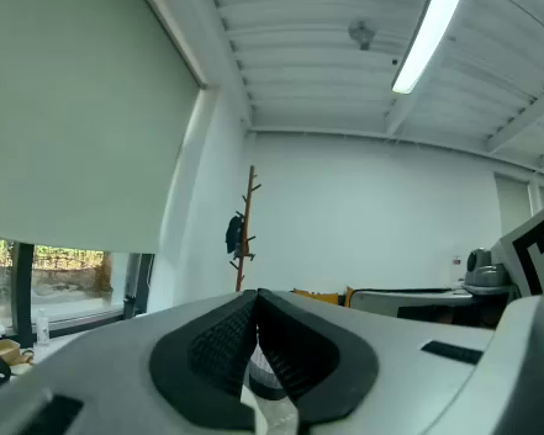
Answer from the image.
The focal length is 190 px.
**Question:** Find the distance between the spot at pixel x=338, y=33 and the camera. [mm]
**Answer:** About 1159 millimeters

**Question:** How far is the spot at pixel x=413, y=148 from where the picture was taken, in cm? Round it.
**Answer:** About 230 centimeters

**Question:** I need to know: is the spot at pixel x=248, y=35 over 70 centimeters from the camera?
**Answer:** Yes

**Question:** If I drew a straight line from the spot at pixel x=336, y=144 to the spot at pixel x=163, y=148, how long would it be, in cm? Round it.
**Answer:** About 214 centimeters

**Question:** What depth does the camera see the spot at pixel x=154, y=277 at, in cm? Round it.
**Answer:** About 127 centimeters

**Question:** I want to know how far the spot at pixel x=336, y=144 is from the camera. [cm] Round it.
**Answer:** About 240 centimeters

